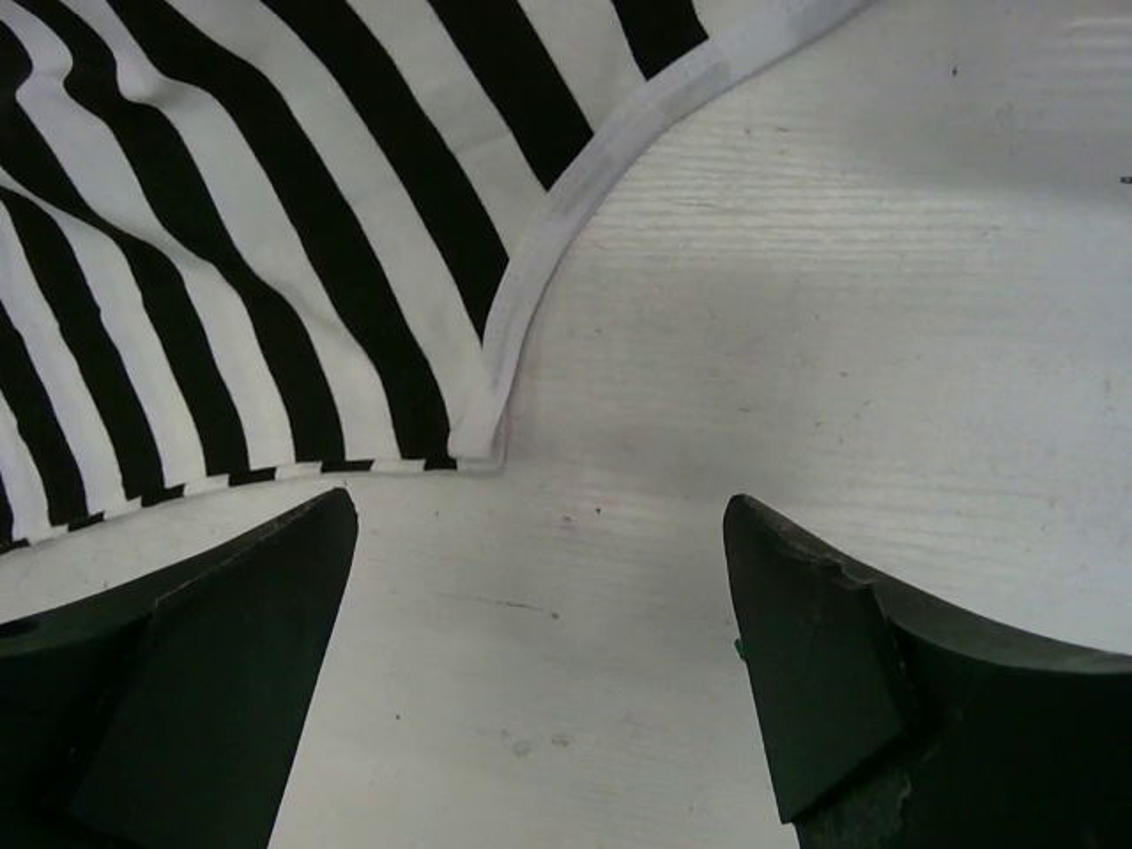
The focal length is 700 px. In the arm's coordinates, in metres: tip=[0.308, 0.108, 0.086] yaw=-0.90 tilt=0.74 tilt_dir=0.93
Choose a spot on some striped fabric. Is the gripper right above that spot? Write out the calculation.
Striped fabric: pixel (289, 216)
Where the gripper would land: (599, 448)
Offset right in the image ~ -0.101 m
Offset up in the image ~ 0.072 m
Image right, in the arm's axes = (cos(yaw), sin(yaw)) = (cos(-0.90), sin(-0.90)) = (0.622, -0.783)
Image up, in the arm's axes = (-sin(yaw), cos(yaw)) = (0.783, 0.622)
Move = offset right * image right + offset up * image up = -0.101 * (0.622, -0.783) + 0.072 * (0.783, 0.622) = (-0.006, 0.124) m
Target = tip + move = (0.308, 0.108) + (-0.006, 0.124) = (0.302, 0.232) m
Length of the move = sqrt((-0.006)**2 + 0.124**2) = 0.124 m
Lined up (within 0.02 m)? 0.124 >= 0.02, so no
